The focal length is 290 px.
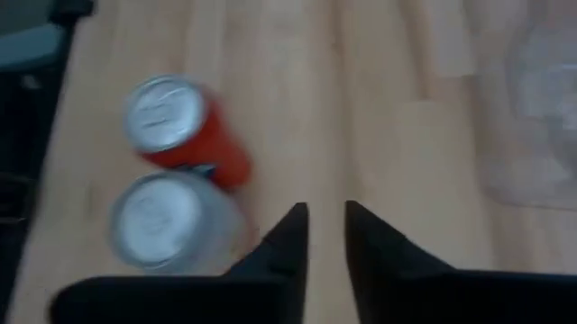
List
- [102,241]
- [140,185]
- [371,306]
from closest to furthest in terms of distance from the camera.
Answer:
[371,306], [140,185], [102,241]

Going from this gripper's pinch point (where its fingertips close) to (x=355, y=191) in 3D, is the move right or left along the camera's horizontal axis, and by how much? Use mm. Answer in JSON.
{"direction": "right", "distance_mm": 51}

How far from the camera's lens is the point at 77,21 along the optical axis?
1.235 feet

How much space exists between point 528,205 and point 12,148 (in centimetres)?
51.1

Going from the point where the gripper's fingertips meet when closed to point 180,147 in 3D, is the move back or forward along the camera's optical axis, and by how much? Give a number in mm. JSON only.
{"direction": "forward", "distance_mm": 69}

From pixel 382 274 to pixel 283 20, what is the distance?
1.121 ft

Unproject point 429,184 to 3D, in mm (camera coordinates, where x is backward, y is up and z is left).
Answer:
(-272, -19, -130)

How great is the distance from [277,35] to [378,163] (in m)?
0.188

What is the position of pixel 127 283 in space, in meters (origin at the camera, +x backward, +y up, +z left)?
(-0.034, -0.014, 0.020)

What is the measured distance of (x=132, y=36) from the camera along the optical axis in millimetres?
360

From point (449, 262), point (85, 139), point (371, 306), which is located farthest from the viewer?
point (85, 139)

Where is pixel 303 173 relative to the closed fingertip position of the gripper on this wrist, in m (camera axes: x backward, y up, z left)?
(-0.179, 0.009, -0.001)

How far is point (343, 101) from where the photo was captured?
0.305 m

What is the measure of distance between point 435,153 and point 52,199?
397mm

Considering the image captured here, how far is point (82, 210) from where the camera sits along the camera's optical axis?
30.0 cm

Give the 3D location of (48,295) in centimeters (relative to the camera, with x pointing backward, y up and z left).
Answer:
(-27.8, -12.7, 23.4)

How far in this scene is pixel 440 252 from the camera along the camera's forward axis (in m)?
0.255

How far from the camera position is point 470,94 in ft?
0.963

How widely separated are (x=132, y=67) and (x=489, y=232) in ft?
1.363

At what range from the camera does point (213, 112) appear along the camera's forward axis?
0.621 feet

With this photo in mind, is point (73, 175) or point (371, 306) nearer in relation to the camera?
point (371, 306)

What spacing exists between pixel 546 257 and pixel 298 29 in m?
0.328

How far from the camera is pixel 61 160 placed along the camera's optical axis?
319mm

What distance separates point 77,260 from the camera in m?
0.285

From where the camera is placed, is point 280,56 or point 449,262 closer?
point 449,262

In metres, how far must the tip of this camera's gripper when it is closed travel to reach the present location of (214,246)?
0.092

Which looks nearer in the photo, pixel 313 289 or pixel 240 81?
pixel 313 289
